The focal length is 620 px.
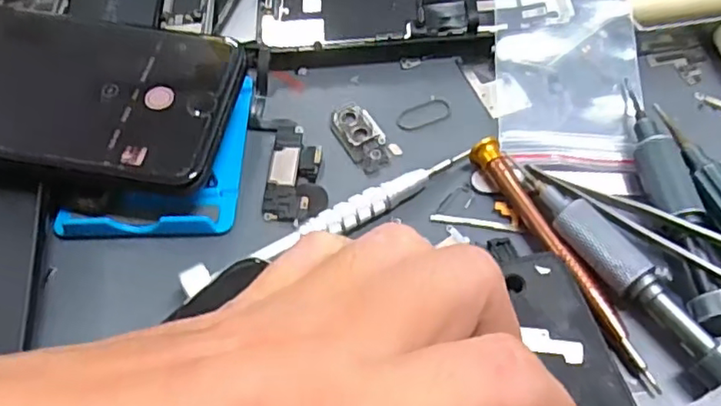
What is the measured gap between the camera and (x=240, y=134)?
0.863ft

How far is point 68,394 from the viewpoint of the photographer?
120mm

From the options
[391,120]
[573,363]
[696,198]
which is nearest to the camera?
[573,363]

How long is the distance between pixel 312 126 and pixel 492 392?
162mm

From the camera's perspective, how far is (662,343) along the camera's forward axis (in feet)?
0.68

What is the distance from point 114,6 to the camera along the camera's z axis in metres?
0.29

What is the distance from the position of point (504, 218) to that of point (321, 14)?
0.428 ft

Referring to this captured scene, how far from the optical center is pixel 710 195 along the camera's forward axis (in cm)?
22.0

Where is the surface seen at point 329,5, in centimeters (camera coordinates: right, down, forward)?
(-1.5, -9.3, 29.0)

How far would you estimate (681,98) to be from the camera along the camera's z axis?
0.26m

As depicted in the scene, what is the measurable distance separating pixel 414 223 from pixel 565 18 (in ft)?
0.40

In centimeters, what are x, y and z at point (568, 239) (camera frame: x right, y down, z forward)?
(7.4, 1.3, 22.0)

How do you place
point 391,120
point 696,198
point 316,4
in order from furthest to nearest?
point 316,4
point 391,120
point 696,198

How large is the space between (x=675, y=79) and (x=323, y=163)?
0.517ft

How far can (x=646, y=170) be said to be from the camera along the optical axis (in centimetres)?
23.2

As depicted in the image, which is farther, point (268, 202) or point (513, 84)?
point (513, 84)

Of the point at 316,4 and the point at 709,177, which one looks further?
the point at 316,4

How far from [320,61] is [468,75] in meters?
0.07

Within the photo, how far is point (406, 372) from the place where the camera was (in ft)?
0.41

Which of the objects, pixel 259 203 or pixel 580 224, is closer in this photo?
pixel 580 224

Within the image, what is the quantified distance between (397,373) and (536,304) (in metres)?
0.09

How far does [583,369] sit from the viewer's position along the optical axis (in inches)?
7.37

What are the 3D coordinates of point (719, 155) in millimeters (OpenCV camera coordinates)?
(145, -19, 249)
